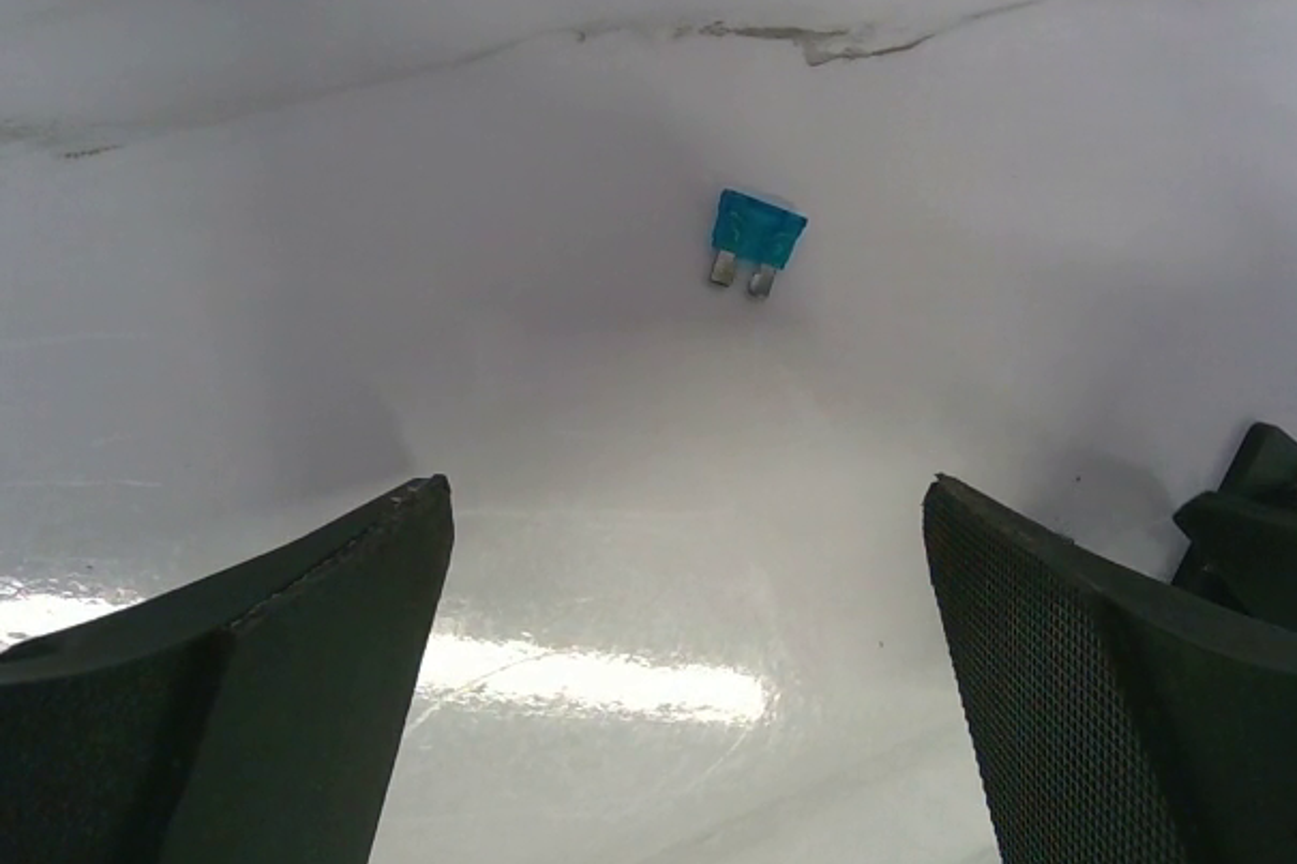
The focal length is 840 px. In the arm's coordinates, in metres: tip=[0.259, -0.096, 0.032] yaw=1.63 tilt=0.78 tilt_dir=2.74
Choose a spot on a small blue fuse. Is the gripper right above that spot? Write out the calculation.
Small blue fuse: at (755, 232)
Spot straight below the gripper: (604, 451)
Gap right in the picture ≈ 0.033 m
Gap up in the picture ≈ 0.044 m
Picture right, in the arm's axes = (cos(yaw), sin(yaw)) = (cos(1.63), sin(1.63)) = (-0.059, 0.998)
Picture up, in the arm's axes = (-sin(yaw), cos(yaw)) = (-0.998, -0.059)
Move = gap right × picture right + gap up × picture up = 0.033 × (-0.059, 0.998) + 0.044 × (-0.998, -0.059) = (-0.046, 0.030) m
Goal = tip + move = (0.259, -0.096) + (-0.046, 0.030) = (0.213, -0.066) m
Distance to move = √((-0.046)² + 0.030²) = 0.055 m
Lined up (within 0.02 m)? 0.055 ≥ 0.02, so no
